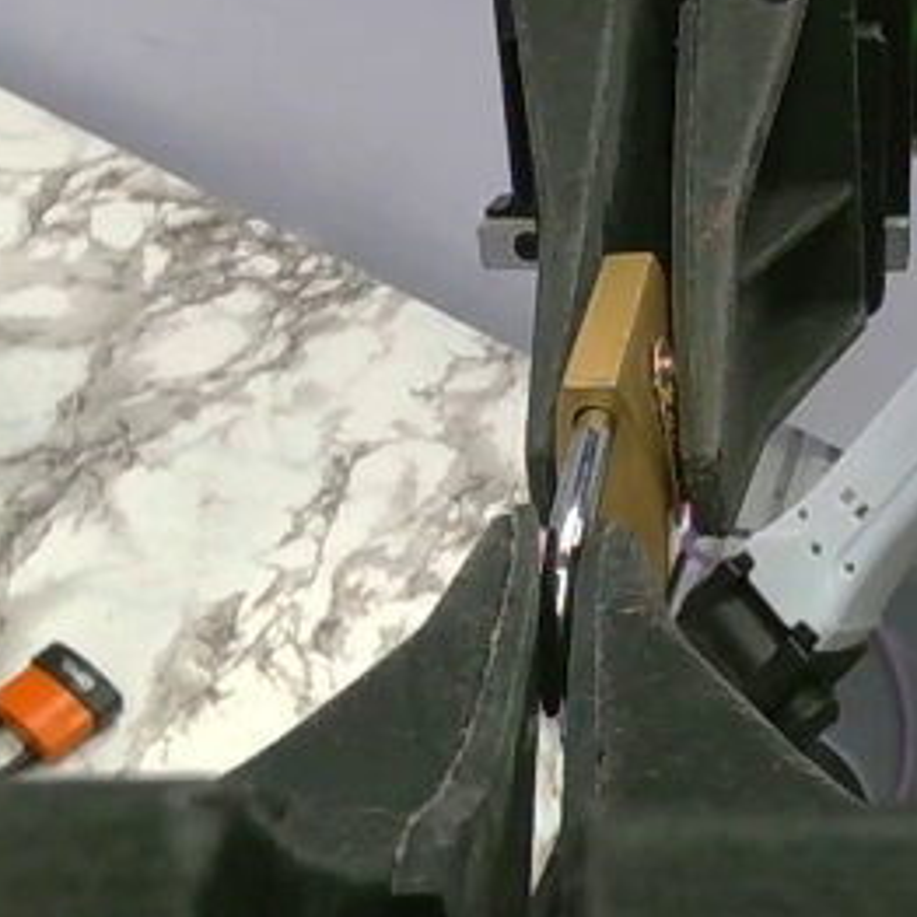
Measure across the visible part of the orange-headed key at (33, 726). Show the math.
True size: about 4.1 cm
Opposite edges: (2, 691), (60, 756)
Size in pixels = sqrt((60 - 2)^2 + (756 - 691)^2) = 87 px
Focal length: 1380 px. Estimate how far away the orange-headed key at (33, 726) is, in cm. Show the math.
Depth = focal length * true size / size in pixels = 1380 * 4.1 / 87 = 65.0 cm
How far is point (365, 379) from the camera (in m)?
0.897
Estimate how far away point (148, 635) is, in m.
0.701
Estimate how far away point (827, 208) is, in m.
0.222
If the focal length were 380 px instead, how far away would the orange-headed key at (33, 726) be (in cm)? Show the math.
Depth = focal length * true size / size in pixels = 380 * 4.1 / 87 = 17.9 cm
